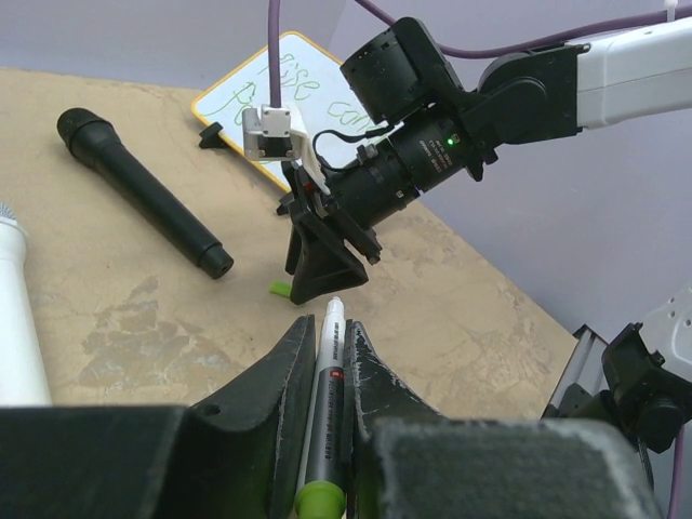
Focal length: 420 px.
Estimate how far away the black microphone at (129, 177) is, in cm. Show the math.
Physical span: about 23.1 cm
Opposite edges: (64, 112), (225, 273)
Span in the image = sqrt((225 - 64)^2 + (273 - 112)^2) = 228 px
Depth = focal length * physical span / span in the image = 420 * 23.1 / 228 = 42.6 cm
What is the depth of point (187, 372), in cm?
31.8
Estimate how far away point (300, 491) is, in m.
0.085
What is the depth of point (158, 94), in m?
0.623
